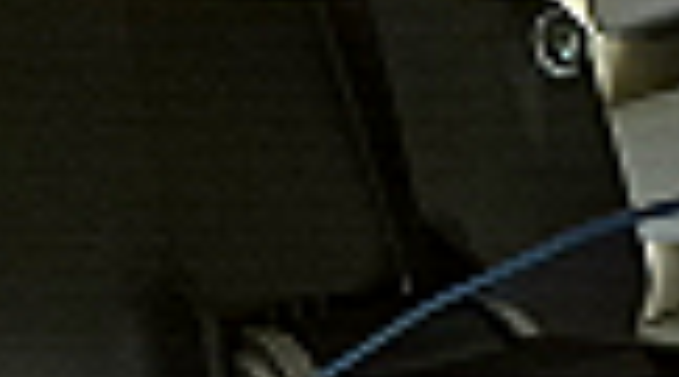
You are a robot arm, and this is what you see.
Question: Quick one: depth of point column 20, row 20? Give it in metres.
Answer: 0.43m

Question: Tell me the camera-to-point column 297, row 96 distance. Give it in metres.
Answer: 0.57m

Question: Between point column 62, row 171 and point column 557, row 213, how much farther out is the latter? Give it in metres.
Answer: 0.21m

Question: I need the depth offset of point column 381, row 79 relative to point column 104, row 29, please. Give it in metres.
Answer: 0.11m

